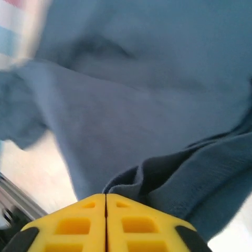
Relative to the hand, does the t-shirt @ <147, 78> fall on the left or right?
Right
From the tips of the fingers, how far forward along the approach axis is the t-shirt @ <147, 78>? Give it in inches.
8.9 in
